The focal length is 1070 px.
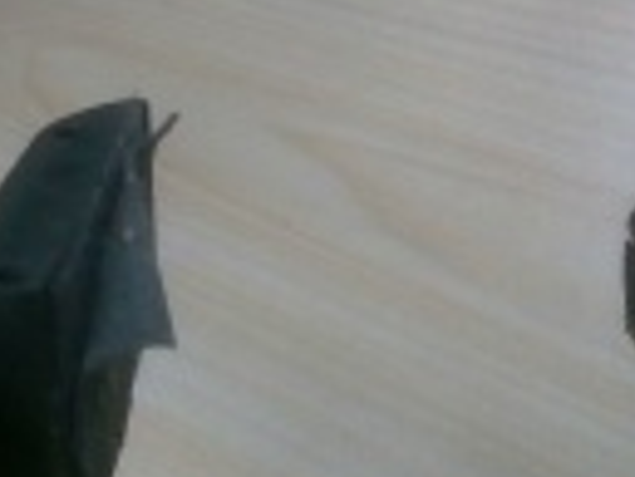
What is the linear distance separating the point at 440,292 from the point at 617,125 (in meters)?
0.061

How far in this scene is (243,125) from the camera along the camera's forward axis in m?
0.223

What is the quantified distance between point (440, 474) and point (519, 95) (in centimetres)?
9.7

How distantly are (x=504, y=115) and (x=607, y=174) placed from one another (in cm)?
2.6

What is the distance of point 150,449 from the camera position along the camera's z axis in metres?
0.164

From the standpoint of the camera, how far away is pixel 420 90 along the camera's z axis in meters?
0.230

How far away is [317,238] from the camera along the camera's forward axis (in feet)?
0.646

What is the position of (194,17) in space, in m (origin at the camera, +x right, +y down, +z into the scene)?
(-0.030, -0.054, 0.258)

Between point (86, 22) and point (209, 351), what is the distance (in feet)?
0.373

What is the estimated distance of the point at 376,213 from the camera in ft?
0.658

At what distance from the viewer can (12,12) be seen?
263 millimetres

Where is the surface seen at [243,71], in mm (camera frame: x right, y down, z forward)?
(-17, -38, 238)

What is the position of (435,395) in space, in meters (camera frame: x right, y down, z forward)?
(0.018, 0.024, 0.169)

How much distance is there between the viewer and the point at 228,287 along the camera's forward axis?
18.8cm

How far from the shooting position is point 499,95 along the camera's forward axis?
0.227m

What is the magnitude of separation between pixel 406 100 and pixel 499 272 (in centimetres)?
5.4

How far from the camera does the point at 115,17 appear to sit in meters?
0.259
